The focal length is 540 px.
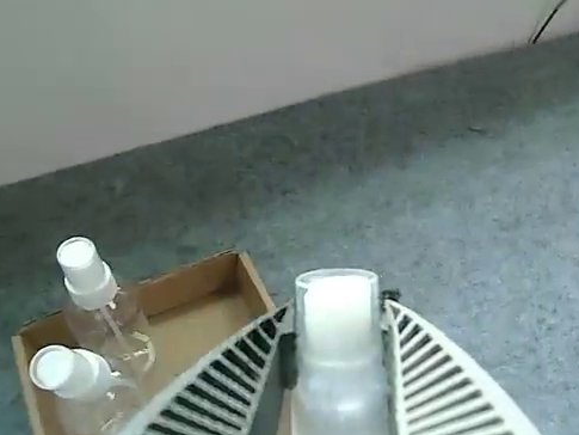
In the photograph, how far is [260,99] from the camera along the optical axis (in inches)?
20.08

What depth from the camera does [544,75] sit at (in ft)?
1.861

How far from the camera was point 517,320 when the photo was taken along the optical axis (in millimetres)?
393

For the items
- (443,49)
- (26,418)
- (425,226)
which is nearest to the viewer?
(26,418)

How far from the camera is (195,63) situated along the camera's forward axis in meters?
0.454

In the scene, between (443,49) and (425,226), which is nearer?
(425,226)

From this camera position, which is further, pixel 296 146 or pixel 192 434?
pixel 296 146

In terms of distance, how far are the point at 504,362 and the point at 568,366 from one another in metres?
0.048

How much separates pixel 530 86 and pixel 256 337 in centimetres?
53.2

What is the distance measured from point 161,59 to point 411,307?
274 millimetres

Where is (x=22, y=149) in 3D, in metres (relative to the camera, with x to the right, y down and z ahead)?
(-0.211, -0.053, 0.446)

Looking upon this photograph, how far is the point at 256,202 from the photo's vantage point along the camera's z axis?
17.79 inches

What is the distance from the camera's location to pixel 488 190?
46.9cm

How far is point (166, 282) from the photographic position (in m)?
0.365

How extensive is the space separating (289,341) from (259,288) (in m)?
0.243

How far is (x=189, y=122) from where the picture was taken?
0.495 metres

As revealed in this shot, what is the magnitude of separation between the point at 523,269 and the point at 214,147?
0.282 m

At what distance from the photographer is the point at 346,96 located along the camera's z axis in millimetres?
535

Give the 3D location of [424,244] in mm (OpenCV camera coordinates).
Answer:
(110, 22, 432)

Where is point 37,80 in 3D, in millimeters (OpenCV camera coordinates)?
(-182, -99, 410)

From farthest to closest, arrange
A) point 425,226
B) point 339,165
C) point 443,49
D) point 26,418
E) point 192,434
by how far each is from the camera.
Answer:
point 443,49 → point 339,165 → point 425,226 → point 26,418 → point 192,434

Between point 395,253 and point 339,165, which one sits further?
point 339,165

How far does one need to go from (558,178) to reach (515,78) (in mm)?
138
